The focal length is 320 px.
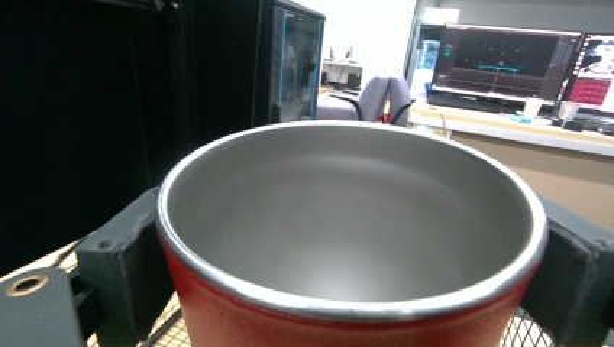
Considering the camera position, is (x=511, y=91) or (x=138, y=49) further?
(x=511, y=91)

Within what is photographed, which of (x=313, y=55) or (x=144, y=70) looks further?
(x=313, y=55)

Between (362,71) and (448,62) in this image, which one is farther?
(362,71)

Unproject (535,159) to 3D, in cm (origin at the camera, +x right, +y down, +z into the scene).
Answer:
(96.8, -5.7, 132.1)

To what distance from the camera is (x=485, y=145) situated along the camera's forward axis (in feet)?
4.466

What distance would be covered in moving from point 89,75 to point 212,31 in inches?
19.61

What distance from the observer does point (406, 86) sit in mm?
3276

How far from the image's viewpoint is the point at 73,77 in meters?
1.004

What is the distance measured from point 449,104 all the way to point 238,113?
3.469 ft

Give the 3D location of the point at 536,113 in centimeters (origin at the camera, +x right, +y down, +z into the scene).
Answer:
(109.9, -28.6, 149.0)

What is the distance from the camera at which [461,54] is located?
1614mm

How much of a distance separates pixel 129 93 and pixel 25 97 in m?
0.355

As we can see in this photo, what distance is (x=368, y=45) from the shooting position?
4369mm

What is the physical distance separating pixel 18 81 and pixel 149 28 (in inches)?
19.55

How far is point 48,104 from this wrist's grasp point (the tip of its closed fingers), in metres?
1.185

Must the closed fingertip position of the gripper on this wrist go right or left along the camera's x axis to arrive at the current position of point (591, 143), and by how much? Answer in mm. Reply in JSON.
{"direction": "right", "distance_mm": 1101}

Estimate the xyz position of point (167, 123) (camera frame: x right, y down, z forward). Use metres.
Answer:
(-0.629, -0.225, 1.420)

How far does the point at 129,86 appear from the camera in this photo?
1.212 meters

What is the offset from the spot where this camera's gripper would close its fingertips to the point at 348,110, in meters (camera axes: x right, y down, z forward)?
(0.406, -0.626, 3.003)

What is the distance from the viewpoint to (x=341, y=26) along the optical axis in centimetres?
441.6

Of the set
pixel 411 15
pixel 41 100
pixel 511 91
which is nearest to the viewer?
pixel 41 100

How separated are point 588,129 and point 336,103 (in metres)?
2.089

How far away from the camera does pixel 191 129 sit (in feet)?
4.767

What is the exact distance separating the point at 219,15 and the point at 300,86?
1.955ft

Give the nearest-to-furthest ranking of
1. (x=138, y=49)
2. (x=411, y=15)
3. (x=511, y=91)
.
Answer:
(x=138, y=49) → (x=511, y=91) → (x=411, y=15)

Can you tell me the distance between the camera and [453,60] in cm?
163.5
